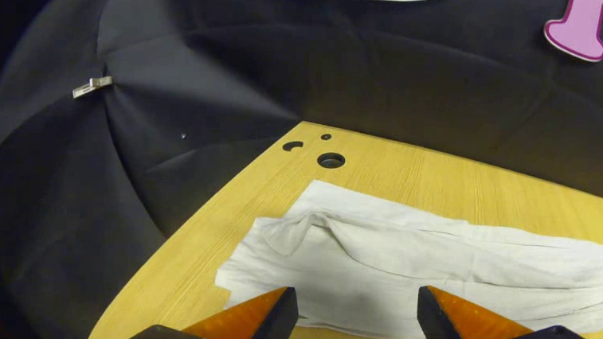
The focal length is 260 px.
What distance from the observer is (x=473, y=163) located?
0.44 meters

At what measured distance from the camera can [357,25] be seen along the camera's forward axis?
1.111 feet

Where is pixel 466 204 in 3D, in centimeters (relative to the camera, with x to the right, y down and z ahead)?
(27.4, 6.8, 35.9)

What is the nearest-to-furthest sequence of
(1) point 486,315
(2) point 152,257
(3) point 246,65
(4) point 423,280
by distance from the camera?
(1) point 486,315 < (4) point 423,280 < (2) point 152,257 < (3) point 246,65

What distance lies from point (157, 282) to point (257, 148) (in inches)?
18.05

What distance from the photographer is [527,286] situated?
0.647ft

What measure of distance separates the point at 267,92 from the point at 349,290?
0.49 metres

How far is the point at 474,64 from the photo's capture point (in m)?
0.29

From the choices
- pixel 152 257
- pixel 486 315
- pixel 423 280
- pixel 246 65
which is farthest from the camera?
pixel 246 65

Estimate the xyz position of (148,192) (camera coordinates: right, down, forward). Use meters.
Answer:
(-0.442, 0.068, 0.630)

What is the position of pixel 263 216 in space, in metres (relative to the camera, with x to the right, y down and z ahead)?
(-0.062, 0.082, 0.389)

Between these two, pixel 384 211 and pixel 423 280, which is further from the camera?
pixel 384 211

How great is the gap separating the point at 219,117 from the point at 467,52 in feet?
1.81

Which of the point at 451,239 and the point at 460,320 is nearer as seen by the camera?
the point at 460,320

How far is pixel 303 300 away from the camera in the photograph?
0.858 ft

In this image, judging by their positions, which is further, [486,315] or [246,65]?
[246,65]

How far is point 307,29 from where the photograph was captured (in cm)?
38.5

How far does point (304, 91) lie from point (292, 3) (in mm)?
216

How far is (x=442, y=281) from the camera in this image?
24.7cm

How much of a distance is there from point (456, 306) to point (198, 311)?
29.3 centimetres

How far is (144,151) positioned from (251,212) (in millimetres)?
401

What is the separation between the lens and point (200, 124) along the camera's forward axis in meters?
0.60

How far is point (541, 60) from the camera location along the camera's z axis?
20.9 cm
